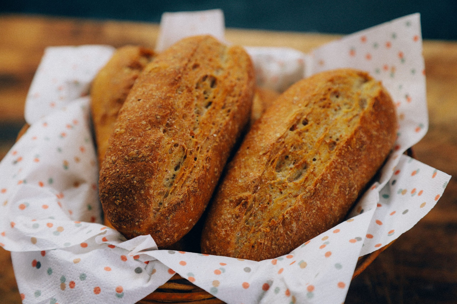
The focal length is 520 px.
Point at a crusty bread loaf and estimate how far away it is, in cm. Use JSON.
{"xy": [176, 138], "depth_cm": 37.0}
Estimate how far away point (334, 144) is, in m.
0.385
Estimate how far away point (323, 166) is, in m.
0.376
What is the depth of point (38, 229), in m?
0.356
